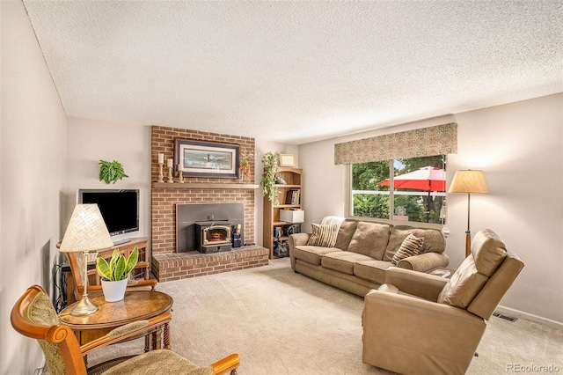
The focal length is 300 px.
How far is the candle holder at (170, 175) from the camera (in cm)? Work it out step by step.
Edge pixels: (169, 166), (170, 183)
True size ≈ 26.6 cm
Size in the image = √((170 − 169)² + (183 − 166)²) = 17 px
Depth = focal length × true size ÷ size in the image = 300 × 26.6 ÷ 17 = 469.4 cm
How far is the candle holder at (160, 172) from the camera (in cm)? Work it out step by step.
Edge pixels: (160, 163), (160, 182)
True size ≈ 30.9 cm
Size in the image = 182 − 163 = 19 px
Depth = focal length × true size ÷ size in the image = 300 × 30.9 ÷ 19 = 487.9 cm
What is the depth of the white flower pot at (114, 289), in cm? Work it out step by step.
Edge pixels: (101, 282), (127, 282)
True size ≈ 17.3 cm
Size in the image = 127 − 101 = 26 px
Depth = focal length × true size ÷ size in the image = 300 × 17.3 ÷ 26 = 199.6 cm
